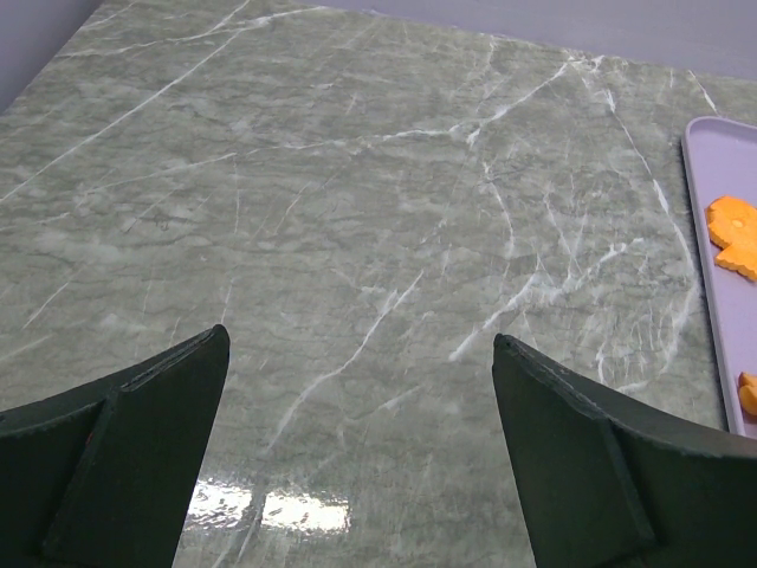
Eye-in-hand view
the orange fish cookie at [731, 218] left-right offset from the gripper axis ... Right 24.0 cm.
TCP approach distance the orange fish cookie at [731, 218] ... 15.1 cm.
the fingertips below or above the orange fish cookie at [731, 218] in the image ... Below.
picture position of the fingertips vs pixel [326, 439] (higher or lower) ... Higher.
